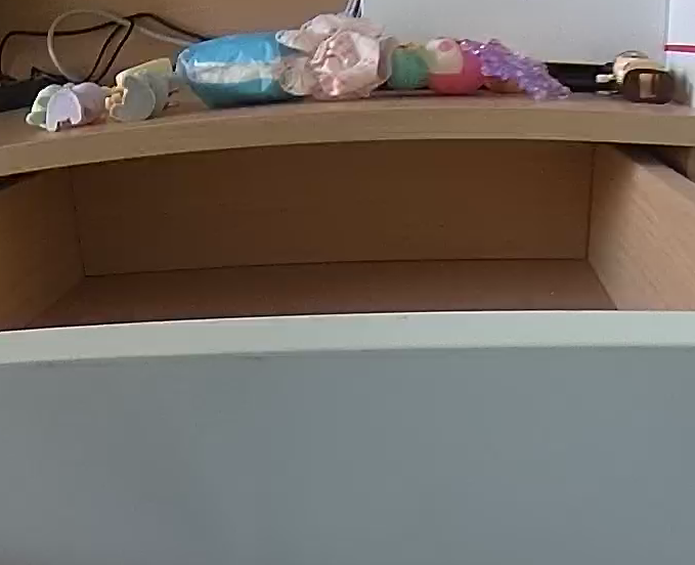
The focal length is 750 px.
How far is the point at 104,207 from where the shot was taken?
552 mm

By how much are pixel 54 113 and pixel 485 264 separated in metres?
0.304

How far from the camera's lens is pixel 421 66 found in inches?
17.02

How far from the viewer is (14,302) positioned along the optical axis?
459 mm

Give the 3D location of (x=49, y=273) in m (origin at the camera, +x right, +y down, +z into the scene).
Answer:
(-0.208, -0.013, 0.511)

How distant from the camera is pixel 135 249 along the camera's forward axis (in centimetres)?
56.0

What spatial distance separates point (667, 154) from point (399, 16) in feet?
0.650

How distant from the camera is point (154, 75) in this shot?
1.424 ft

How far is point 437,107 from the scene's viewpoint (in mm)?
383

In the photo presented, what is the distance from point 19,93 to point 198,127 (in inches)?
23.83

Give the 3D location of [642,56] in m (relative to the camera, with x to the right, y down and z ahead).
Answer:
(0.181, -0.152, 0.457)

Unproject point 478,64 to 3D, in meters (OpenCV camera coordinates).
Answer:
(0.071, -0.128, 0.431)

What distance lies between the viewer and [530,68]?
0.434m

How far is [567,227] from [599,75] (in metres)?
0.118

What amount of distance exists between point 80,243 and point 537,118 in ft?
1.153

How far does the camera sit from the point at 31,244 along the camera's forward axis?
1.583 ft

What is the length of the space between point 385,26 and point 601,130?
0.184 metres

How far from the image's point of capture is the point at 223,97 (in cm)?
43.7
